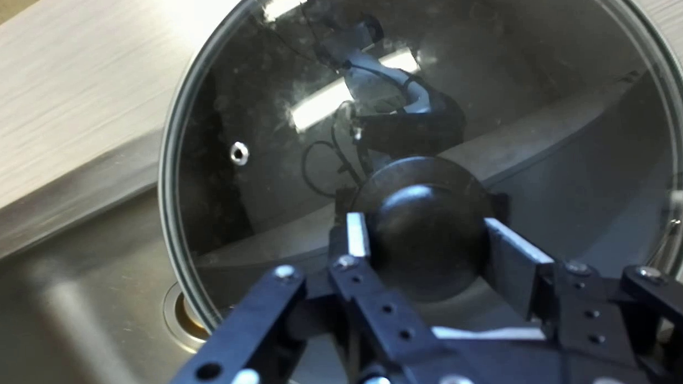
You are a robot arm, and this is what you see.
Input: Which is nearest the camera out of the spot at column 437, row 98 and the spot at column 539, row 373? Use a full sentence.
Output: Out of the spot at column 437, row 98 and the spot at column 539, row 373, closest to the camera is the spot at column 539, row 373.
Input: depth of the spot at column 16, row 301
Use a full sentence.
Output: From the lens, the spot at column 16, row 301 is about 52.9cm away.
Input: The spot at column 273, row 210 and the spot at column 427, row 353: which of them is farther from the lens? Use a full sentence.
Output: Of the spot at column 273, row 210 and the spot at column 427, row 353, the one with the larger depth is the spot at column 273, row 210.
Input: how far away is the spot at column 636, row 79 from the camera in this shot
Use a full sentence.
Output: In this image, the depth of the spot at column 636, row 79 is roughly 17.8cm.
